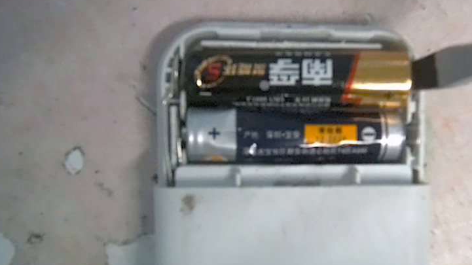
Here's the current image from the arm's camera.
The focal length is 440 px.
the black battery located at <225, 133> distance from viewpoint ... 86 millimeters
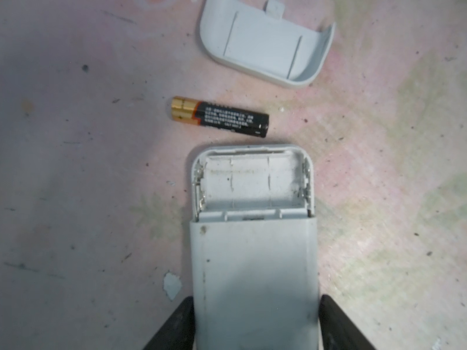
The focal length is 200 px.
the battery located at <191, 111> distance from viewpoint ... 87 millimeters
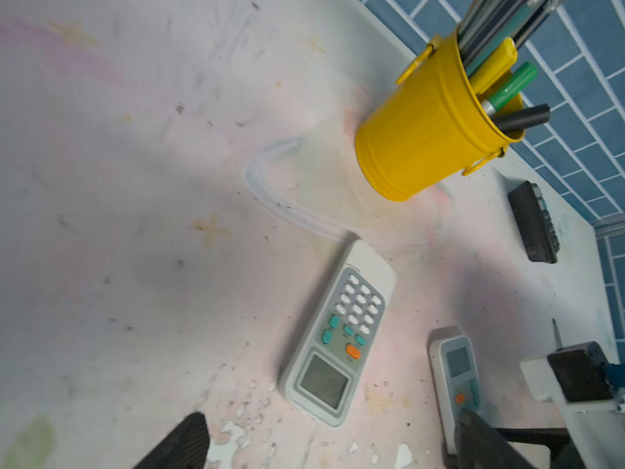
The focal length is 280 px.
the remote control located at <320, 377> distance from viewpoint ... 200 millimeters
